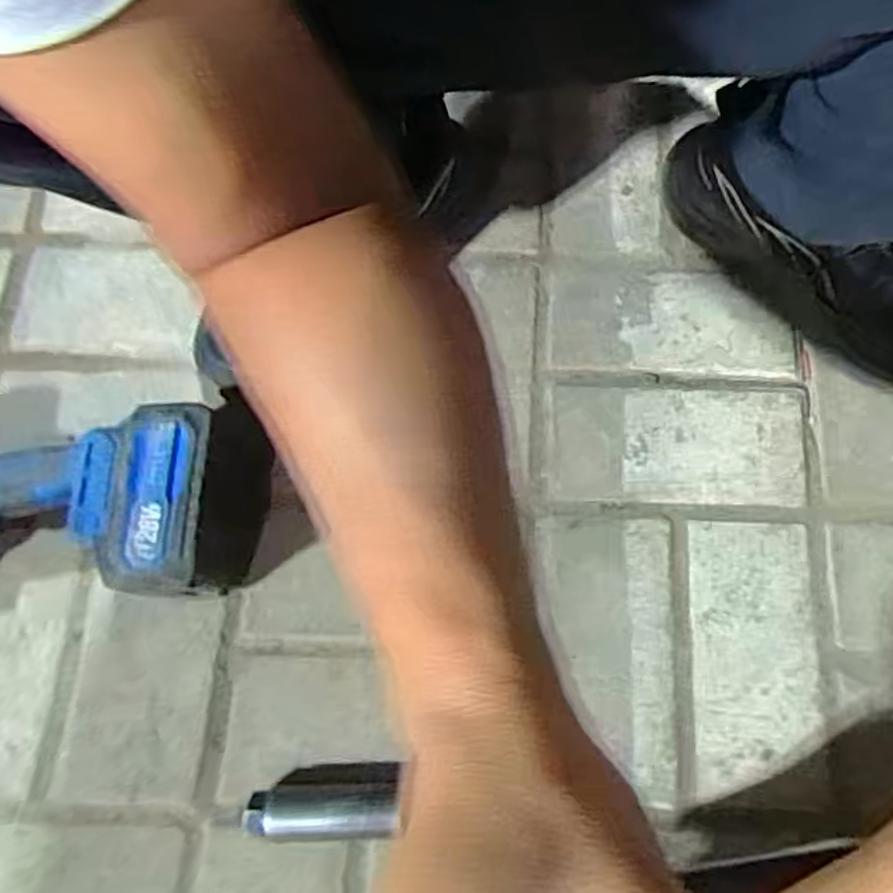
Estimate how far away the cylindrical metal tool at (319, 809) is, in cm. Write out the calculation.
Edges: (242, 814), (397, 812)
Actual span across the line of sight ≈ 9.4 cm
Span in the image = √((397 − 242)² + (814 − 812)²) = 155 px
Focal length ≈ 790 px
Depth = focal length × actual span / span in the image = 790 × 9.4 / 155 = 47.9 cm
